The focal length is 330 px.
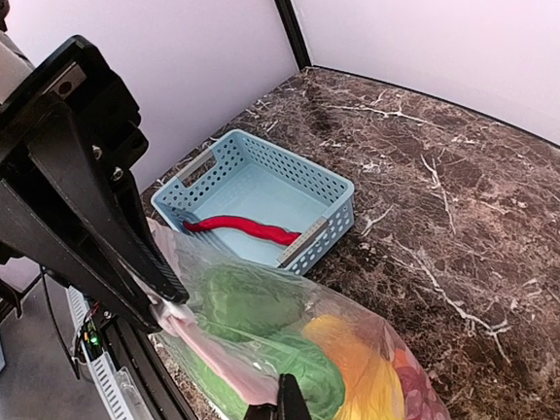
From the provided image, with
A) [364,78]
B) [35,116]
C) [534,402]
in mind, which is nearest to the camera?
[35,116]

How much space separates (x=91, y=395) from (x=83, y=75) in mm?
525

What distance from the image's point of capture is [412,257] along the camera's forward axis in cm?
42.6

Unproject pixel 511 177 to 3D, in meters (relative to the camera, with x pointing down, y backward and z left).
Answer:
(-0.055, -0.445, -0.372)

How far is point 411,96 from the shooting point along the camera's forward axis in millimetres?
647

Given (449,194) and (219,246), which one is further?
(219,246)

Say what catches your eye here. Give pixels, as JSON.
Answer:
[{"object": "bag", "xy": [364, 375]}]

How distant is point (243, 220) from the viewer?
54.5cm

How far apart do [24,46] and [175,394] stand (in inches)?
26.41

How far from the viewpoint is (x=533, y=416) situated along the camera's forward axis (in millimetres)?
243

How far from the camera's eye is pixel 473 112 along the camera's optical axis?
0.565m

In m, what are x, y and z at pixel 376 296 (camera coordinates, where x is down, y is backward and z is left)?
(0.110, -0.408, -0.125)

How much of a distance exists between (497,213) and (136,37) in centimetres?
75.1

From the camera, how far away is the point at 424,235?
0.439 m

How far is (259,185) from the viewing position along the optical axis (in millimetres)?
607

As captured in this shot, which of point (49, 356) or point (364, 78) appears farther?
point (364, 78)

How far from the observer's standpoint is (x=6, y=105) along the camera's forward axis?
0.093 meters

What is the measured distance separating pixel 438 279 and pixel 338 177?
19.1 cm
